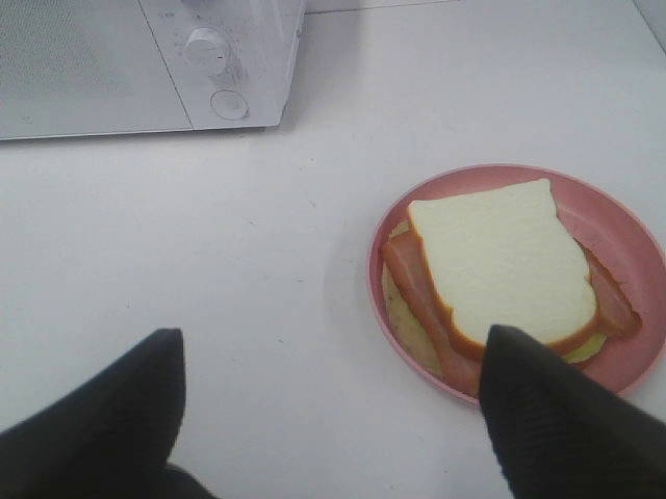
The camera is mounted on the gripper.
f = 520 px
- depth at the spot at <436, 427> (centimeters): 34.4
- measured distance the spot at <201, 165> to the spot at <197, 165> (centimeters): 0.4
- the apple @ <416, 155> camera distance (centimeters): No apple in view
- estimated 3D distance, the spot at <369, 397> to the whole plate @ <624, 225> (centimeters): 22.9
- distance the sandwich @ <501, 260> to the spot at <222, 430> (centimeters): 22.7
